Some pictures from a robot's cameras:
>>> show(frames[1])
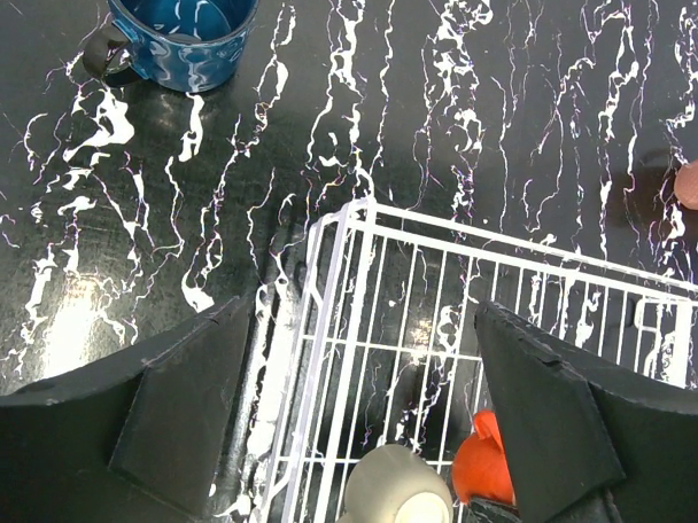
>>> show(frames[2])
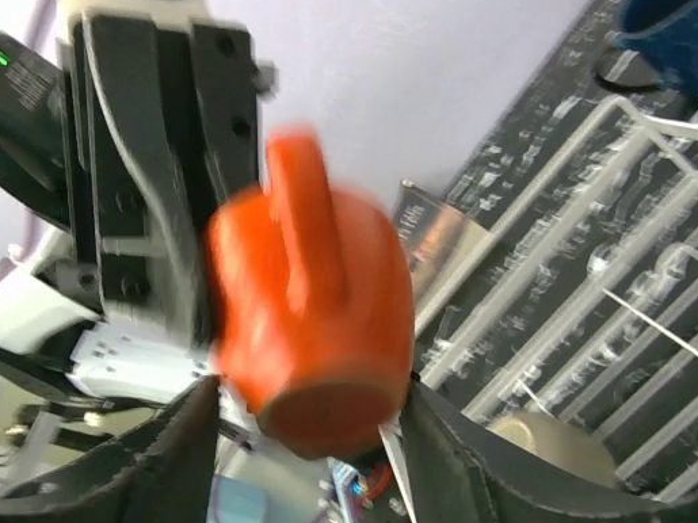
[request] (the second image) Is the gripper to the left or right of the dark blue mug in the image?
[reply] Left.
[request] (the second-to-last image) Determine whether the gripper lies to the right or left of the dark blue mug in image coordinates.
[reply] Right.
